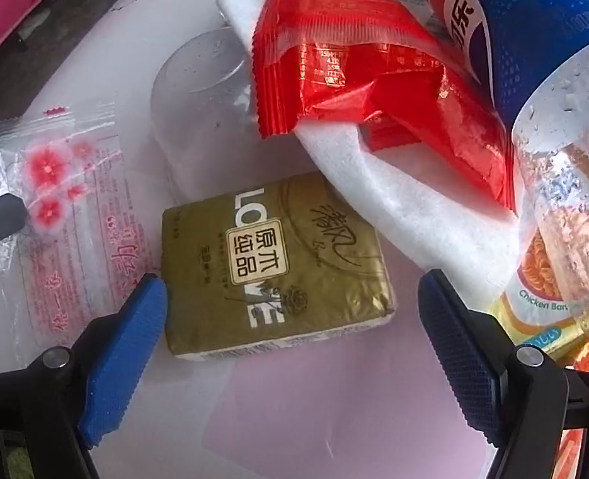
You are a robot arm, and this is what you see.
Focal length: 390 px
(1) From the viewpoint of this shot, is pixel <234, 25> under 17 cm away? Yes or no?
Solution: yes
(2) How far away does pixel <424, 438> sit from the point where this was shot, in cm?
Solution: 11.3
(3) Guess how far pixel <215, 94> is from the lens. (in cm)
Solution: 12.1
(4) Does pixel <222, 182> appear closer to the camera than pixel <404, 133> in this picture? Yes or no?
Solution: no
